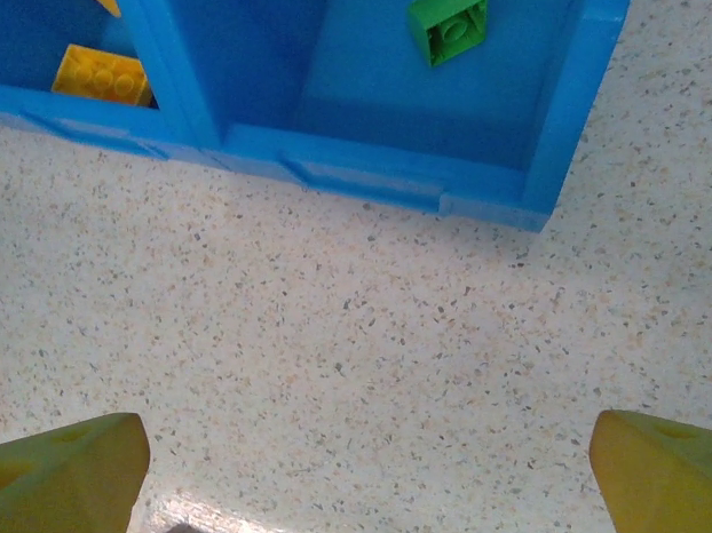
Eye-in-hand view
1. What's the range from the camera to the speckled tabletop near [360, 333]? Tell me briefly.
That's 22.7 cm.
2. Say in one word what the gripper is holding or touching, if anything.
Nothing
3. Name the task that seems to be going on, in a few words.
Probably sorting toy bricks into compartments.
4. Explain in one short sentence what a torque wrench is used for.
It tightens bolts or nuts to a specific torque.
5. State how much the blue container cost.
Can't tell from the photo.
